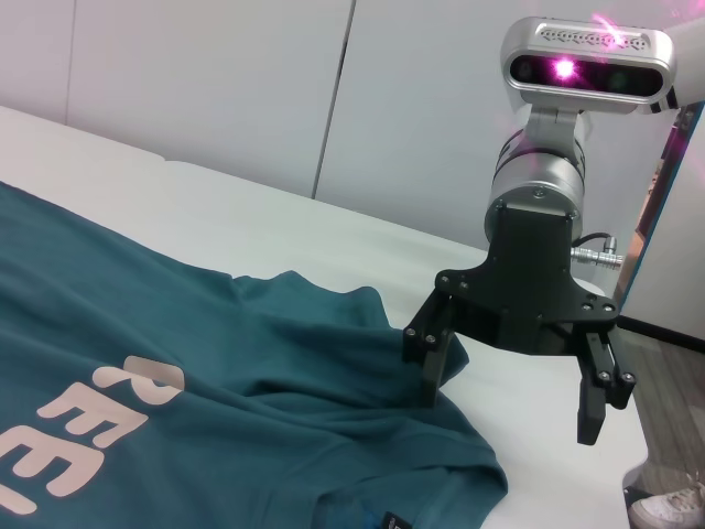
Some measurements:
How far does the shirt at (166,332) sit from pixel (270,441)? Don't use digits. one hundred nineteen millimetres
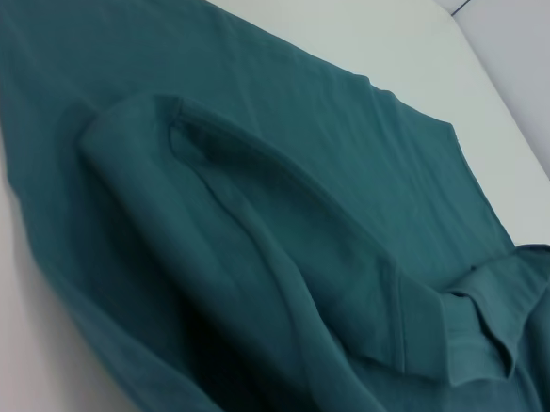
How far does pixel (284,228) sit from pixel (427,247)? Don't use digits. one hundred sixty-nine millimetres
